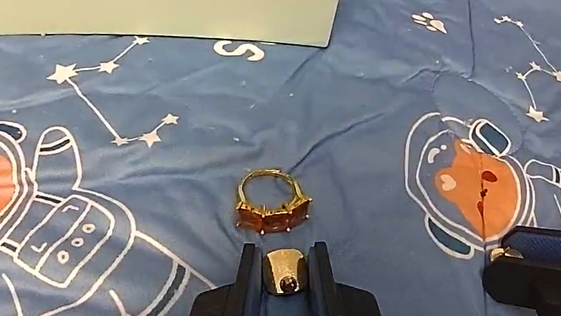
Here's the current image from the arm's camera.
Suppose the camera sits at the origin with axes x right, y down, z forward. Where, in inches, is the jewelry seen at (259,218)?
(-0.3, 0.9, 5.1)
